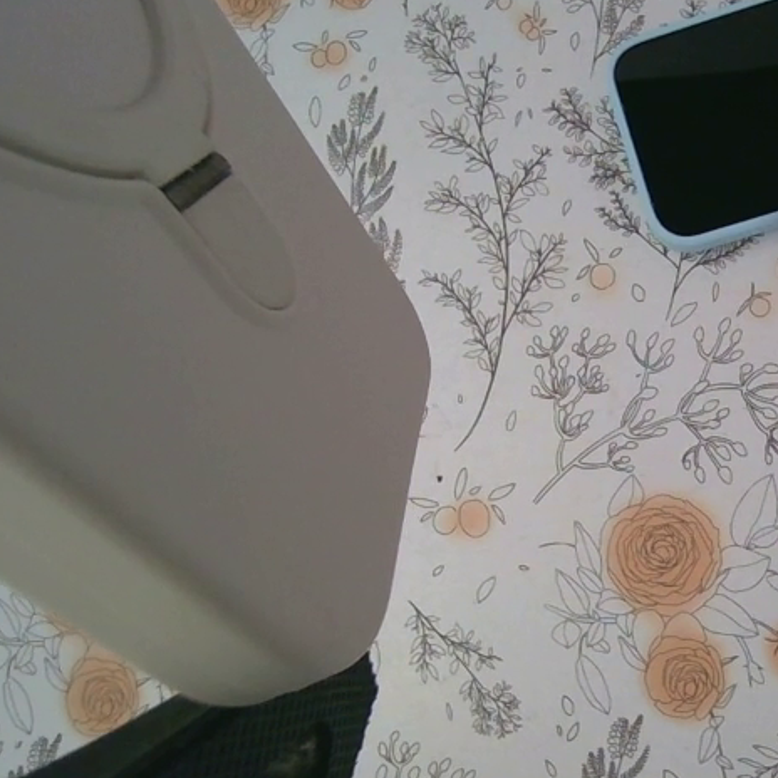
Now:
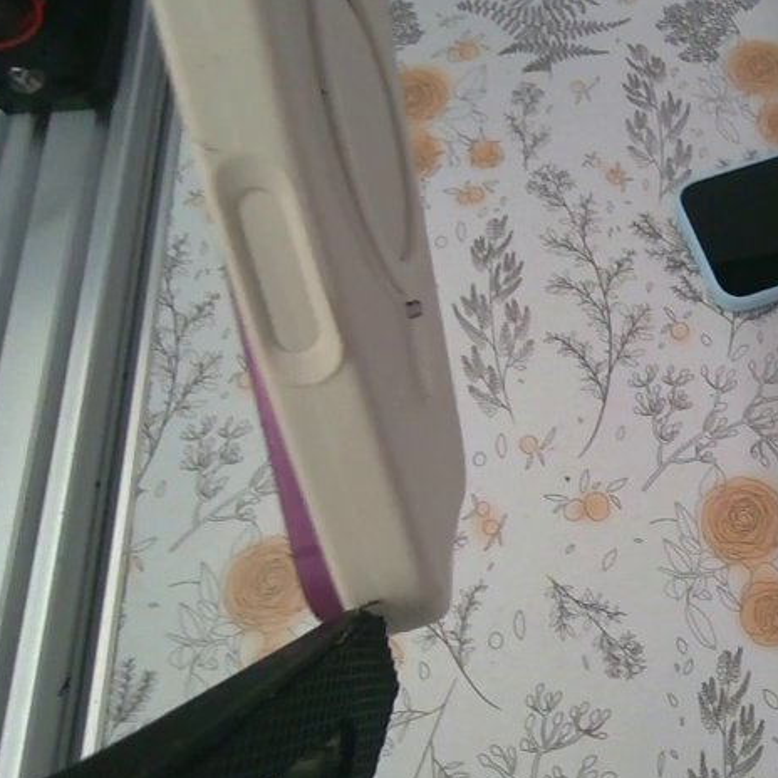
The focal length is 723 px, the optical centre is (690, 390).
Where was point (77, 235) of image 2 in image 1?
out of view
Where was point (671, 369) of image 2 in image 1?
[586, 334]
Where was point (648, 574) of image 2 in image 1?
[532, 612]
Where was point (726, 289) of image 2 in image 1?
[666, 223]
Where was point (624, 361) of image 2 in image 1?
[523, 318]
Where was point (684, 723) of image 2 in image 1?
out of view
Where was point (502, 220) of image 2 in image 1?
[370, 95]
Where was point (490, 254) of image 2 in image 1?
[353, 147]
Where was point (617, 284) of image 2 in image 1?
[522, 201]
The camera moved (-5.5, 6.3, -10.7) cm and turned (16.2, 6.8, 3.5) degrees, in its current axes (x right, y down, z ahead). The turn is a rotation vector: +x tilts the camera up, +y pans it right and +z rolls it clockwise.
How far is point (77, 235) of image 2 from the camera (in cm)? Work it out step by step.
Match in image 1: out of view, so can't triangulate
Depth by eye ≈ 35.5 cm
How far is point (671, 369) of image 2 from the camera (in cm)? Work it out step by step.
Match in image 1: (586, 334)
Lens distortion: small
Corrected for the turn = (586, 334) rotated by (-16.2, -6.8, -3.5) degrees = (496, 552)
Shift in y = 552 − 369 = 183 px
Pixels from centre = 552 − 390 = 162 px
Depth = (focal length × move down − pixels from centre × move ahead) / shift = (723 × 6.3 − 162 × (-10.7)) / 183 = (4554.9 − (-1733.4)) / 183 = 6288.3 / 183 = 34.4 cm
